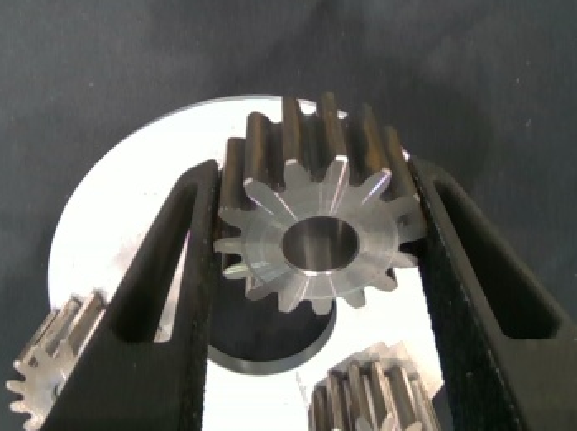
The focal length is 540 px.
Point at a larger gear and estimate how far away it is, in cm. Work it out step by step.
Location: (316, 190)
Edge pixels: (220, 194), (421, 214)
Size in pixels = sqrt((421 - 220)^2 + (214 - 194)^2) = 202 px
Actual size ≈ 3.8 cm
Depth = focal length * actual size / size in pixels = 540 * 3.8 / 202 = 10.2 cm
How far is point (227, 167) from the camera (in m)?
0.109
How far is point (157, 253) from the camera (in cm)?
9.2
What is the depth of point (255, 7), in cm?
14.7
